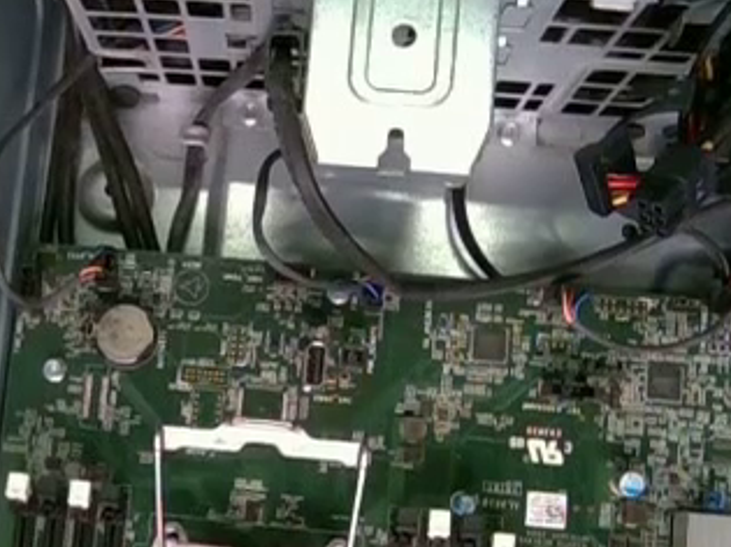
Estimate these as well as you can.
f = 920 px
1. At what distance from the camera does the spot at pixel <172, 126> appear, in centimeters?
34.1 centimeters.
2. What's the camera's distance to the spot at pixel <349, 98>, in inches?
9.6 inches.
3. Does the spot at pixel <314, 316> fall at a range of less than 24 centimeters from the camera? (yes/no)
No.
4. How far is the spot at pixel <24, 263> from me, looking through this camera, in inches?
12.1 inches.
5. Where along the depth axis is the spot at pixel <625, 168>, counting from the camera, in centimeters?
29.5 centimeters.
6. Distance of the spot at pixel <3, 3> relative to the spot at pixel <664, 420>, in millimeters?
252 millimeters.
